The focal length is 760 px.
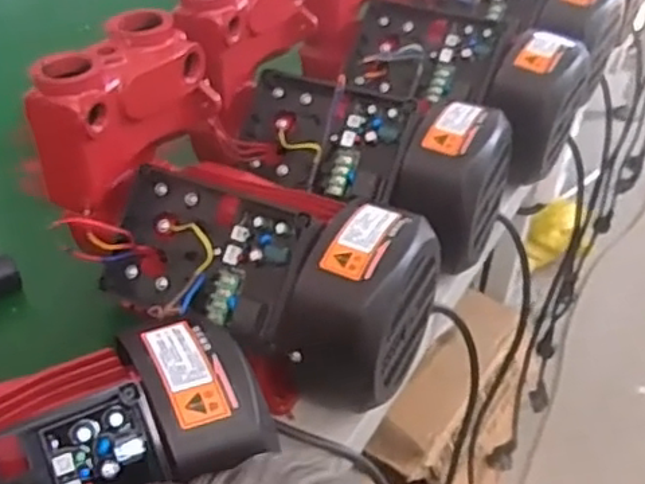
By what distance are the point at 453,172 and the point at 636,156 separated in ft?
4.136

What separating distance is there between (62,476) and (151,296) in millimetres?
177

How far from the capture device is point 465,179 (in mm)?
528

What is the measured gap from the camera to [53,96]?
0.418 meters

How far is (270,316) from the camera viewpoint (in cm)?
43.3

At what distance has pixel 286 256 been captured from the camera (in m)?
0.434

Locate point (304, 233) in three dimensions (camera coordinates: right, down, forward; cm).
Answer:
(-1.1, -0.5, 43.6)

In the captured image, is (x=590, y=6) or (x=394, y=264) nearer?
(x=394, y=264)

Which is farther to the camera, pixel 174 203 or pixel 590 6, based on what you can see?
pixel 590 6

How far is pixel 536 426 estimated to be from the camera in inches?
53.12

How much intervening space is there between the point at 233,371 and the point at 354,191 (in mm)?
205

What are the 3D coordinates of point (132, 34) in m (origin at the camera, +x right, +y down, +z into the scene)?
(-0.119, -0.130, 0.468)

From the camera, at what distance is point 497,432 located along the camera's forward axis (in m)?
1.123

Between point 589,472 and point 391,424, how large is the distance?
459 millimetres

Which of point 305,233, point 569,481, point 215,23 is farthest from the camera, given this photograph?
point 569,481

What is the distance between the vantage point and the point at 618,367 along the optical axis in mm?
1435

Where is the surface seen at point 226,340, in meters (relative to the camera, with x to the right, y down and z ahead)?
(-0.050, 0.051, 0.386)

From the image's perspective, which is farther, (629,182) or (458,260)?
(629,182)

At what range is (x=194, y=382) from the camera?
1.185 feet

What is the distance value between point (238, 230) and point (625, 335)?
1211 mm

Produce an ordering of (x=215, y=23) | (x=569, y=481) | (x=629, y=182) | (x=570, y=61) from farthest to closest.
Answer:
1. (x=629, y=182)
2. (x=569, y=481)
3. (x=570, y=61)
4. (x=215, y=23)

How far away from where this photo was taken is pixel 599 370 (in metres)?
1.427

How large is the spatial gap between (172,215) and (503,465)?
0.792 metres
